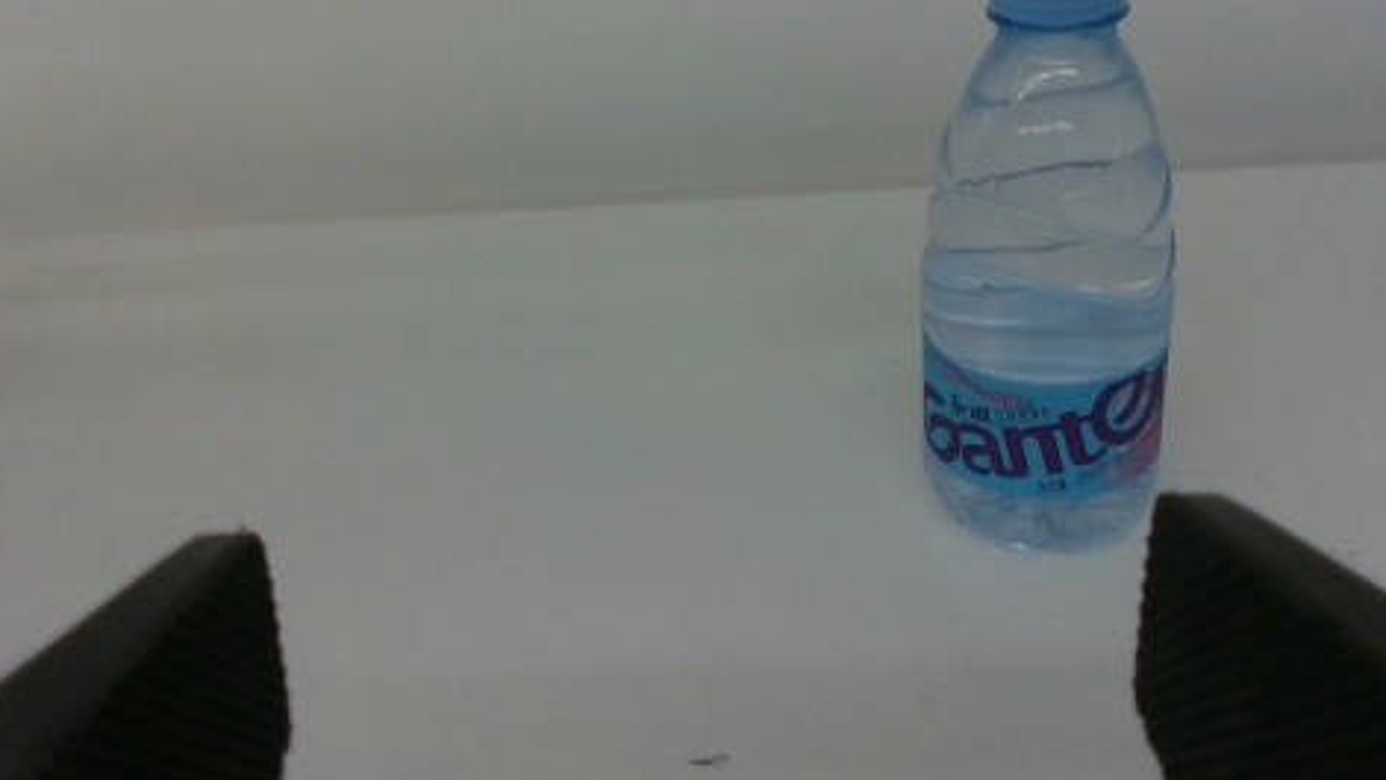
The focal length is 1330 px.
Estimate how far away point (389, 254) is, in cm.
58.4
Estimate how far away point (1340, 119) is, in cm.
63.9
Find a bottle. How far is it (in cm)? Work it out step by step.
Pixel: (1049, 269)
Endpoints: (931, 241), (1172, 241)
Apparent span = 1172 − 931 = 241 px
Physical span ≈ 5.9 cm
Depth = focal length × physical span ÷ apparent span = 1330 × 5.9 ÷ 241 = 32.6 cm
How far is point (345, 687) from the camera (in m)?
0.356
